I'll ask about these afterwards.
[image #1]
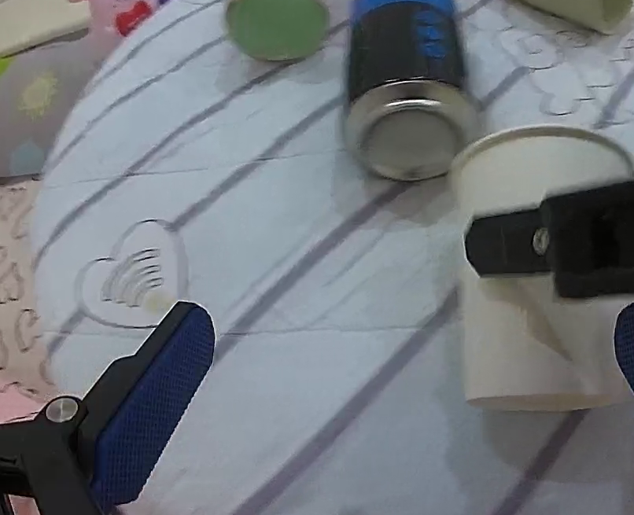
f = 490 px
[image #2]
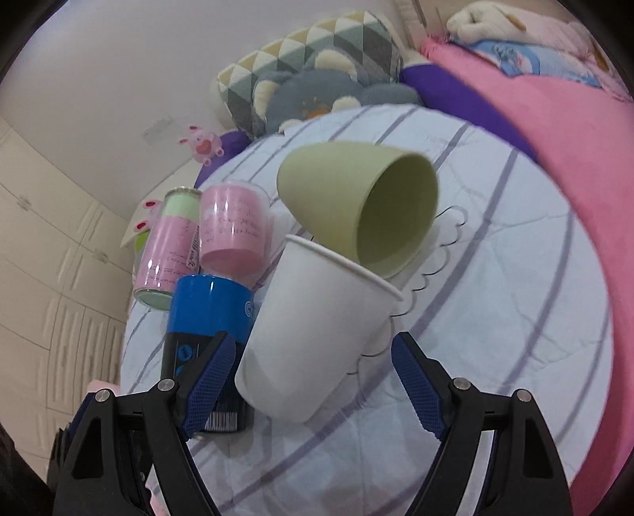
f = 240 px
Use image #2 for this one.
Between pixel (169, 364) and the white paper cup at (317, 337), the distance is 10.5 cm.
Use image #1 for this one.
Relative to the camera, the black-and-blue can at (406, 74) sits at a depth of 18.5 cm.
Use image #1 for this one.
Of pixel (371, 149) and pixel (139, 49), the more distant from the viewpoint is pixel (139, 49).
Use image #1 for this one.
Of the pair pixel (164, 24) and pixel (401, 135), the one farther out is pixel (164, 24).
